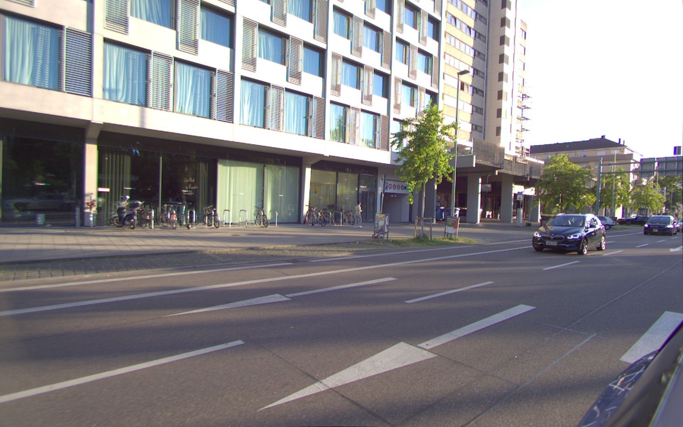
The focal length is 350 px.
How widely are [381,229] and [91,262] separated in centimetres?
1071

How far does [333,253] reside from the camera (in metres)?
12.1

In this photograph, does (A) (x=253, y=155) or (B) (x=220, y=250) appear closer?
(B) (x=220, y=250)

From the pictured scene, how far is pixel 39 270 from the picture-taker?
780 cm

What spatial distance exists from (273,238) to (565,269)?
398 inches

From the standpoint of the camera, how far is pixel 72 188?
15354 millimetres

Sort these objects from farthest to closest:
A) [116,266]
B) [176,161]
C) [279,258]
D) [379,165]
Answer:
[176,161], [379,165], [279,258], [116,266]

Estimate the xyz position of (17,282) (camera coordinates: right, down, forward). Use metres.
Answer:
(-6.33, 1.39, 6.99)

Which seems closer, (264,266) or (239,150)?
(264,266)

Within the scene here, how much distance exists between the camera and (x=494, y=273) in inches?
344

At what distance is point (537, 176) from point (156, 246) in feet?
128

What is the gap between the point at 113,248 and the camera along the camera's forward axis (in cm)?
1049

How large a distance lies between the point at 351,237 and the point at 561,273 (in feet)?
29.9

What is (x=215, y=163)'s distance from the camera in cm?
6324

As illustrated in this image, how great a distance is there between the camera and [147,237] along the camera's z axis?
12987 mm

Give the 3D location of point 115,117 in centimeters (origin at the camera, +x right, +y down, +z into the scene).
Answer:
(-896, -359, 1430)

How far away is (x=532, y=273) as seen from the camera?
346 inches

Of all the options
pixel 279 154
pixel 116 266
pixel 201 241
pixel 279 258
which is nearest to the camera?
pixel 116 266

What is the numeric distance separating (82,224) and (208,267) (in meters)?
10.2

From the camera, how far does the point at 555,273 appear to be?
8.87 metres

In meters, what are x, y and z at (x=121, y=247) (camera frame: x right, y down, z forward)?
(-6.57, 1.11, 10.78)

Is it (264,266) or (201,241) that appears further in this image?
(201,241)

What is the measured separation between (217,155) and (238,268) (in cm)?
1183
